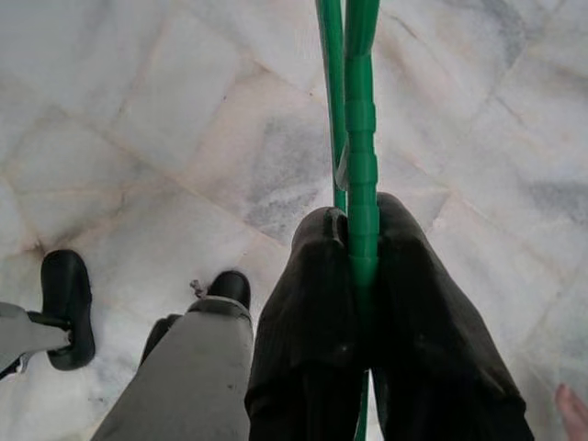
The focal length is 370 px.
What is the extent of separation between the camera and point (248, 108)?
2.131 ft

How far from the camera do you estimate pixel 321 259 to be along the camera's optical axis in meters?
0.063

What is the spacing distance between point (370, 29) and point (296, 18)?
26.43 inches

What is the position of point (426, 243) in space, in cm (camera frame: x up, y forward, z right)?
(-0.5, 6.9, 2.5)

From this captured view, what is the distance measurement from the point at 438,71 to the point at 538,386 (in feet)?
2.024

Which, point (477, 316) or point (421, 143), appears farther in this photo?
point (421, 143)

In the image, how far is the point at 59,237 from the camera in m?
0.627

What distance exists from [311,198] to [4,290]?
541mm

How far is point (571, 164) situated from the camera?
0.705 metres

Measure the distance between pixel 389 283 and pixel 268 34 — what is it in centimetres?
67.8

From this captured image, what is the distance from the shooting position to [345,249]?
0.068 metres

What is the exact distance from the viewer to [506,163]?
0.694 metres

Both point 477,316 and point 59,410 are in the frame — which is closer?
point 477,316

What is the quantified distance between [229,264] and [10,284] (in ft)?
1.197

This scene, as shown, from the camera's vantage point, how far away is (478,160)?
68.9 cm

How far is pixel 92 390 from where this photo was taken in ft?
2.053

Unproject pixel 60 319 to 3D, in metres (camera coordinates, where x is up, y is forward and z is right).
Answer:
(-0.162, 0.577, -0.365)

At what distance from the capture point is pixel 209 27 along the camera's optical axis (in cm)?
64.4

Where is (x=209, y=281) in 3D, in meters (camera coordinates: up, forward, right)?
(-0.114, 0.644, -0.147)

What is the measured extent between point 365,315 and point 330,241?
14 millimetres
